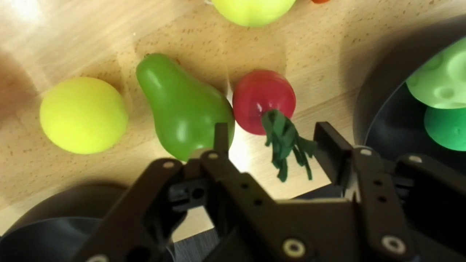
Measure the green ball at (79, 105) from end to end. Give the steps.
True size ~ 5.9 cm
Edges: (71, 79), (95, 152)
Size in the image = sqrt((95 - 71)**2 + (152 - 79)**2) = 77 px
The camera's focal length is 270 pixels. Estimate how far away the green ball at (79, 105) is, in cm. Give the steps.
Depth = focal length * true size / size in the image = 270 * 5.9 / 77 = 20.7 cm
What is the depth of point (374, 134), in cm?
26.6
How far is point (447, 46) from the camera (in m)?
0.155
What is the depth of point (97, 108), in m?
0.202
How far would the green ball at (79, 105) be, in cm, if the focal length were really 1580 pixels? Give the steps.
Depth = focal length * true size / size in the image = 1580 * 5.9 / 77 = 121.1 cm
